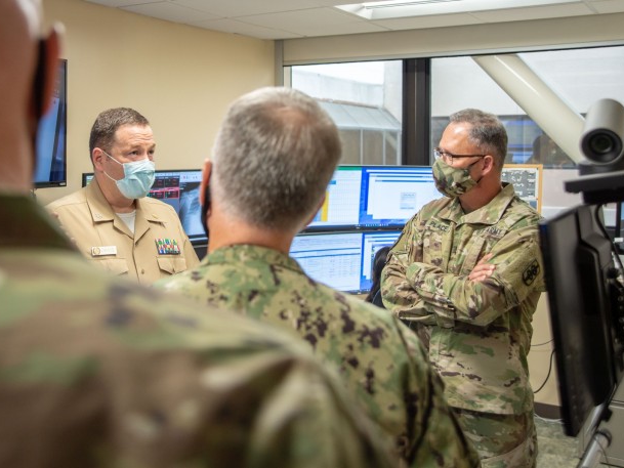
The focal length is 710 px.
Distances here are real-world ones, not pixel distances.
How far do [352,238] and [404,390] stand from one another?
2.55 m

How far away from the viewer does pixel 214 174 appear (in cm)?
116

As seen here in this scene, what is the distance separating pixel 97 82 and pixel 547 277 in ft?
11.3

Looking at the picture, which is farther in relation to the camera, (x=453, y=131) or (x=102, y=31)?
(x=102, y=31)

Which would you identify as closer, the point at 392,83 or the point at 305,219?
the point at 305,219

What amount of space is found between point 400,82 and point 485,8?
1.11 m

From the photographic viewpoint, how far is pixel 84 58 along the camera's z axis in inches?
154

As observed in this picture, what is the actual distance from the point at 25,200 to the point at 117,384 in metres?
0.13

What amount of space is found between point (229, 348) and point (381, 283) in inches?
84.2

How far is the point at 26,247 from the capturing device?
0.40 meters

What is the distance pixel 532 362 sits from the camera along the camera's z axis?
13.7 ft

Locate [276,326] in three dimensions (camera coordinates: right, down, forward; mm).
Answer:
(-54, 138, 1058)

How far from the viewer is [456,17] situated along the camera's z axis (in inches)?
161

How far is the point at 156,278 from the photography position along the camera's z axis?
92.1 inches

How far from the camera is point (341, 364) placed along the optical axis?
1.06 m

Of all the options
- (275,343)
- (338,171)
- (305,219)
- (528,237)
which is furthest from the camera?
(338,171)

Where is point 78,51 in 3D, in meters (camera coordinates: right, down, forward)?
(-1.28, -1.00, 3.88)

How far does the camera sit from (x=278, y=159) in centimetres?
109

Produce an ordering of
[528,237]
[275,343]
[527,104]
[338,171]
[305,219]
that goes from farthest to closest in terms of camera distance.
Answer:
[527,104]
[338,171]
[528,237]
[305,219]
[275,343]

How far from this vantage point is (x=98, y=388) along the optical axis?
14.0 inches

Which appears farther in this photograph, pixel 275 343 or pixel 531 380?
pixel 531 380

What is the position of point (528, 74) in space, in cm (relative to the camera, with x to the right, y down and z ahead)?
(132, -97, 430)

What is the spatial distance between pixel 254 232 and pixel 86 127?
311cm
